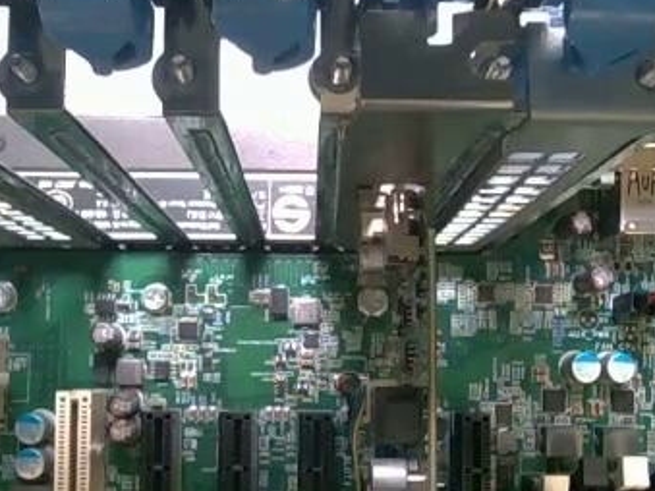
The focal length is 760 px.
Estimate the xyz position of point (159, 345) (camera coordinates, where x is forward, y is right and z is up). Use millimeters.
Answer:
(205, -46, -27)

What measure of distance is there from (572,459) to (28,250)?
15.8 cm

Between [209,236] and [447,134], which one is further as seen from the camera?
[209,236]

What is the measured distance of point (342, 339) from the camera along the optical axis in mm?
206

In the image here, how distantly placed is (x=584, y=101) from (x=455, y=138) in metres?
0.019

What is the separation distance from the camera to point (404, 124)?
0.349 ft

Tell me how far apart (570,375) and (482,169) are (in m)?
0.099

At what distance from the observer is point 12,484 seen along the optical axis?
0.634 feet

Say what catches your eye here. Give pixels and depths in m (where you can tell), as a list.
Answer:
- green motherboard (246,329): 0.206 m
- silvery bracket (383,116): 0.104 m
- gpu (395,443)

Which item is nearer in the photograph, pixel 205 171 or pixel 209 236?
pixel 205 171

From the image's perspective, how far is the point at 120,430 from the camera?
0.191 meters

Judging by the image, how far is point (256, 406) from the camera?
0.663ft

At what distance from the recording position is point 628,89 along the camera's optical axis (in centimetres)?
10.2

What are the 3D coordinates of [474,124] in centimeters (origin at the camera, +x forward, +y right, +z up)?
(10.7, 2.0, 1.6)

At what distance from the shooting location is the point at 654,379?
0.205m

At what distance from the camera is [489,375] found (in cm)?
20.5
